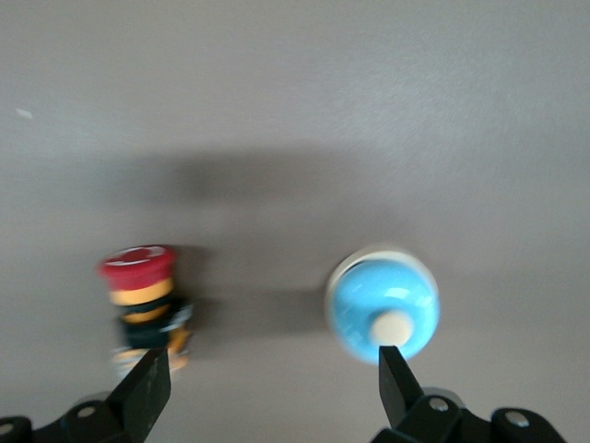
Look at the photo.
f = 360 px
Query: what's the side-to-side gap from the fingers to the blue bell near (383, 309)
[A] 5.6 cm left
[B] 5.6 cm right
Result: [B] 5.6 cm right
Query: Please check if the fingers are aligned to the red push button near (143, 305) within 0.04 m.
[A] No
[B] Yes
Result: [A] No
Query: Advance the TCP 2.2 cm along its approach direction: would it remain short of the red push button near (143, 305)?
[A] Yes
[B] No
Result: [A] Yes
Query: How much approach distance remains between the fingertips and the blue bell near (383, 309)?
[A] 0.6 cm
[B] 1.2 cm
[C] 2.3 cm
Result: [C] 2.3 cm
